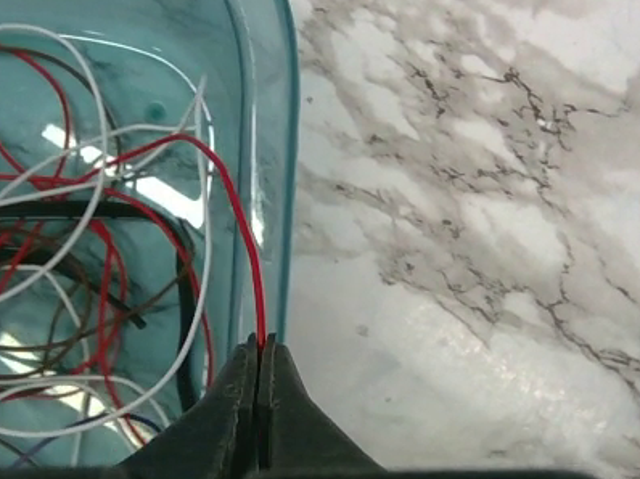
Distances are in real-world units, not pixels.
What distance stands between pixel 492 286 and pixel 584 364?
0.044 meters

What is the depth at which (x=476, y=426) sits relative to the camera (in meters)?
0.237

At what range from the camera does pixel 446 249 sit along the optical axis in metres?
0.239

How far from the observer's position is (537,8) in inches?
9.48

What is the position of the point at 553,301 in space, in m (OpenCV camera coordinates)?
(0.087, 0.023, 0.238)

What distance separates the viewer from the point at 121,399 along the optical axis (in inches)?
9.43

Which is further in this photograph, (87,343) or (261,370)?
(87,343)

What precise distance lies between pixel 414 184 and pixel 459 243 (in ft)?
0.092

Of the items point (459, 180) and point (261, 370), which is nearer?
point (261, 370)

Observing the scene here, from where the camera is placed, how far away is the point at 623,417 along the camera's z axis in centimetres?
23.6

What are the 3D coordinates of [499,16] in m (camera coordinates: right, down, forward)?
(0.066, -0.082, 0.241)

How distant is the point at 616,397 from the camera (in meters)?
0.236

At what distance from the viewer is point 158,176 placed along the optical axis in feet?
0.793

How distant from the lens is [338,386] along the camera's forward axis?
0.239 m

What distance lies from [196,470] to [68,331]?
0.185 meters

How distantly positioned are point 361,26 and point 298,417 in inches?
7.17

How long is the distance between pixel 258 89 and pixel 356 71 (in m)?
0.038

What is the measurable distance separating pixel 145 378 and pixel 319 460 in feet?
0.577

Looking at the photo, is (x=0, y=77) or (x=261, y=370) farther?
(x=0, y=77)

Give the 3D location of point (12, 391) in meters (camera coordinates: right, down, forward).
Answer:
(-0.121, 0.060, 0.239)

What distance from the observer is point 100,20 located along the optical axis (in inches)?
9.66
